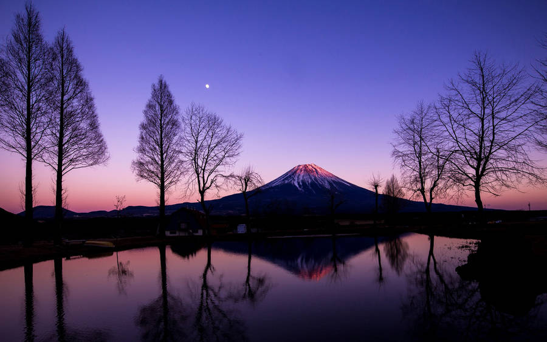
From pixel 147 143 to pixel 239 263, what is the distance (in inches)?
808

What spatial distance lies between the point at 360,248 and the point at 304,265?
392 inches

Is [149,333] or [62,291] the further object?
[62,291]

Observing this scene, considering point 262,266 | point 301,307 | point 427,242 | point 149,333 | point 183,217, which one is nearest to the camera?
point 149,333

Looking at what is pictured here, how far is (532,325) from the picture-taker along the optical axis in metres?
7.58

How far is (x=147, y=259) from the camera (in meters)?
21.4

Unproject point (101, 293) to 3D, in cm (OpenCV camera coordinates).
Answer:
(-634, 450, 1204)

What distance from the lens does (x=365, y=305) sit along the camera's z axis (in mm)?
9828

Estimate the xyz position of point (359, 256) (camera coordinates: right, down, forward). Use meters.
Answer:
(5.62, 5.60, 21.36)

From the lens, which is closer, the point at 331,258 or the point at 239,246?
the point at 331,258

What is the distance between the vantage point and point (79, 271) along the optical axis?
1670 cm

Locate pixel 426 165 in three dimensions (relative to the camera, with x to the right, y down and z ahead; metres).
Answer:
(13.45, -0.48, 28.78)

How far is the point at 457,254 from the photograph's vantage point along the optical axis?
20.0 m

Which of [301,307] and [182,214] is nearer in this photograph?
[301,307]

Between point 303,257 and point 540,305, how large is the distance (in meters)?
13.6

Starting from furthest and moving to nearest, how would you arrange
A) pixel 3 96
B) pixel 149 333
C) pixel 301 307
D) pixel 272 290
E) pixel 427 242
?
pixel 427 242 > pixel 3 96 > pixel 272 290 > pixel 301 307 > pixel 149 333

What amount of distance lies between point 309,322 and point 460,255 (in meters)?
15.1

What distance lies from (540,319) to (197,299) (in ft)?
30.8

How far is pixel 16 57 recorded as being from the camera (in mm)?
23031

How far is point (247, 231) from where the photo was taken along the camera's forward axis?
160 feet

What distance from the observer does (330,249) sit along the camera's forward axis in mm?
26078

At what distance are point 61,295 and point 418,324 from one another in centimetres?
1166

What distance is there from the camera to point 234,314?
9062 millimetres
